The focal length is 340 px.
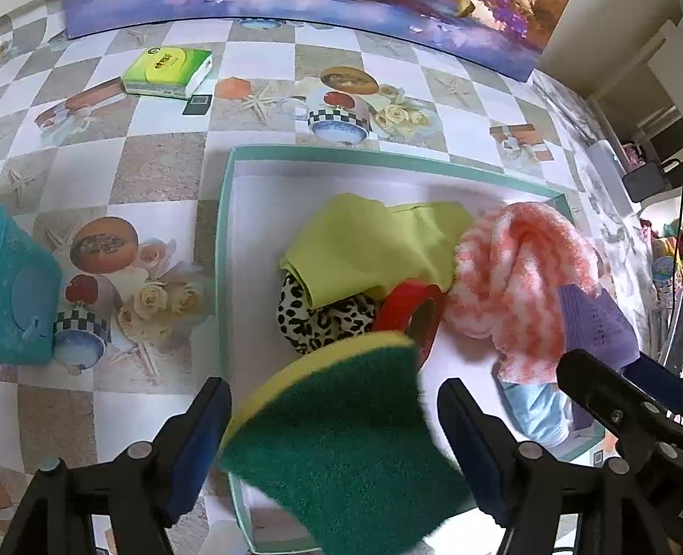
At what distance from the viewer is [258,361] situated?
0.182 meters

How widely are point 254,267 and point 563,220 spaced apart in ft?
0.636

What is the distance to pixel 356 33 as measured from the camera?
0.299m

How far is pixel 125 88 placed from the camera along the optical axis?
214 millimetres

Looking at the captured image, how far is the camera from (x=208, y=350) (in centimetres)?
17.9

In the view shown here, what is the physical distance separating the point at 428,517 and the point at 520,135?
14.58 inches

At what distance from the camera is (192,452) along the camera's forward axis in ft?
0.238

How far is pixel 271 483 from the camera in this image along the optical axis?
90mm

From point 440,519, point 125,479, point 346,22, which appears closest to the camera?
point 125,479

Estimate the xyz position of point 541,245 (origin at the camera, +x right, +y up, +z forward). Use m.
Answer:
(0.127, 0.021, 0.187)

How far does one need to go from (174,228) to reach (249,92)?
13.2 cm

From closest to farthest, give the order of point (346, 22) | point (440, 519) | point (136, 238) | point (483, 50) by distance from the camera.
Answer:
point (440, 519) → point (136, 238) → point (346, 22) → point (483, 50)

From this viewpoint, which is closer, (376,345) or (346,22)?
(376,345)

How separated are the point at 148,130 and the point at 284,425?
0.234 m

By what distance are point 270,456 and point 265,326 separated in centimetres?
10.4

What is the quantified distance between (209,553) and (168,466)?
147mm

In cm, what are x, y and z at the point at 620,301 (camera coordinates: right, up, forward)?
(33.2, -2.3, 29.7)

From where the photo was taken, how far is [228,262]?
191 millimetres

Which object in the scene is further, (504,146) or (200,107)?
(504,146)

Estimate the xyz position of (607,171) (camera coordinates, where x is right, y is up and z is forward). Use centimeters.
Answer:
(37.5, 15.5, 34.9)

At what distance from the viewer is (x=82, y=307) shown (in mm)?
163

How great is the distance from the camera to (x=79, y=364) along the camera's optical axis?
15.3cm

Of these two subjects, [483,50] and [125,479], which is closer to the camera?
[125,479]
